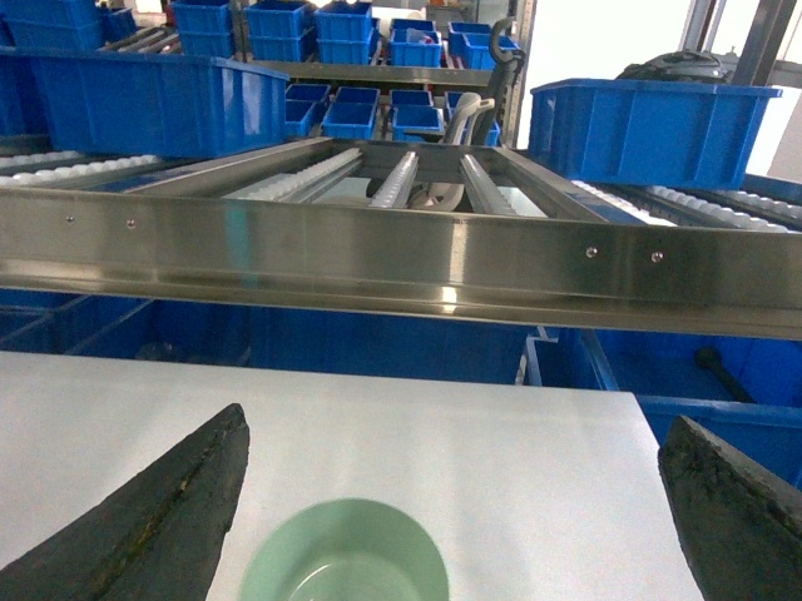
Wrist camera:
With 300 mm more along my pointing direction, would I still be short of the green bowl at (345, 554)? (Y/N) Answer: N
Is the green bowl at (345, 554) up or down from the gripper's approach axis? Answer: down
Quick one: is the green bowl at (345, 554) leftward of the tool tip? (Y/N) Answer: Y
